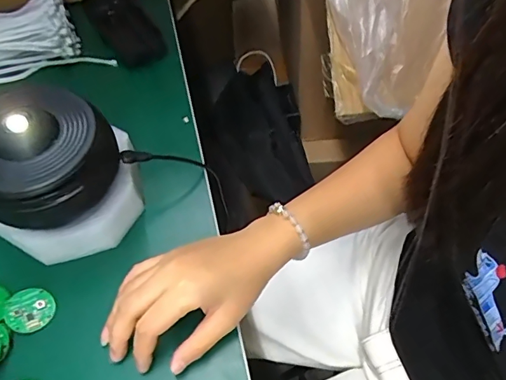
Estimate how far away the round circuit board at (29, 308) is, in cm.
35.7
